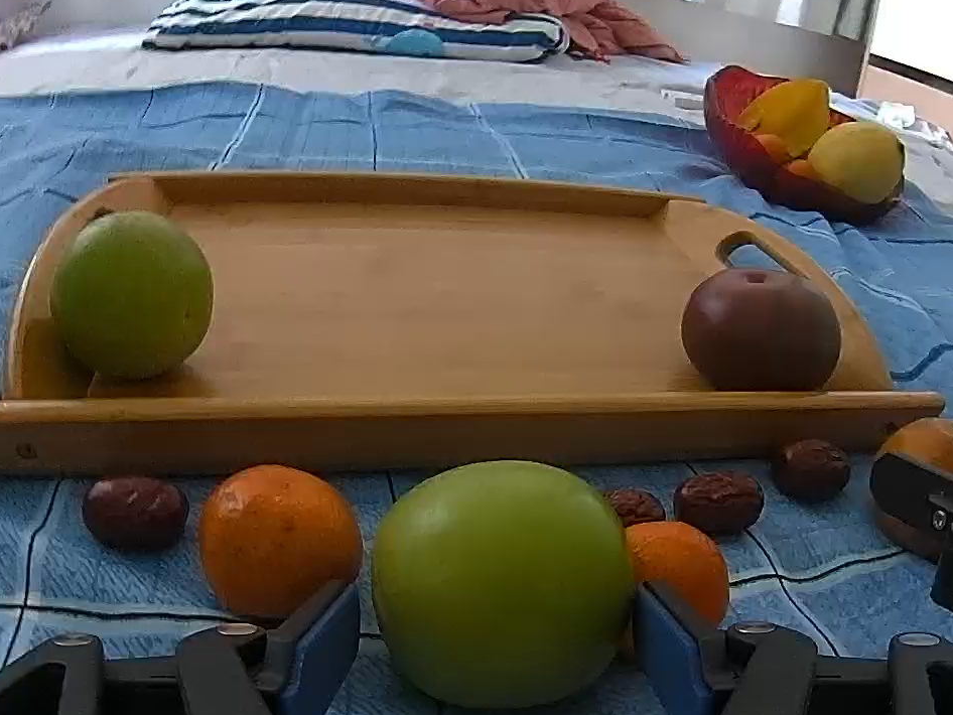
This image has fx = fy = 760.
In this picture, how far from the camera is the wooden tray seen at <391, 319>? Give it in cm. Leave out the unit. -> 31.3
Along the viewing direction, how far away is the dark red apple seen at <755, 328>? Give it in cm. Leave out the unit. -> 27.5
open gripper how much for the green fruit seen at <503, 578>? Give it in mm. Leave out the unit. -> 51
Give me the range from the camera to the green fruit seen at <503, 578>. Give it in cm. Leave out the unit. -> 13.4
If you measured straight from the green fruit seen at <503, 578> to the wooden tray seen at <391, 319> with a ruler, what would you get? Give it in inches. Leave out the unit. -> 7.8
